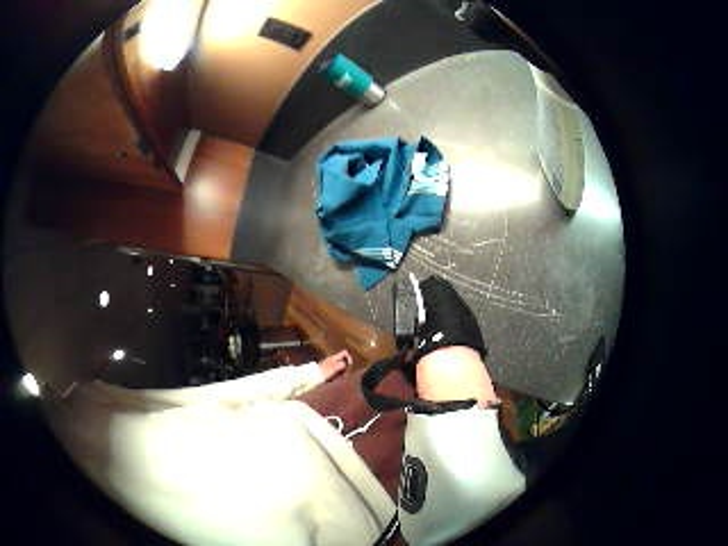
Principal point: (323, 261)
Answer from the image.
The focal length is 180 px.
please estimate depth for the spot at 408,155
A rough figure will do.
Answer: 258 millimetres.
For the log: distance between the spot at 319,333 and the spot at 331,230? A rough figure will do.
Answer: 1387 millimetres.
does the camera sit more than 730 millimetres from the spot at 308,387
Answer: No.
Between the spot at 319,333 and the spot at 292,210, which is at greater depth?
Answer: The spot at 319,333.
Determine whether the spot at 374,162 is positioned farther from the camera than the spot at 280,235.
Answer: No.
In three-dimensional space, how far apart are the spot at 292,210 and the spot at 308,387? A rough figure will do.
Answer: 616 millimetres.
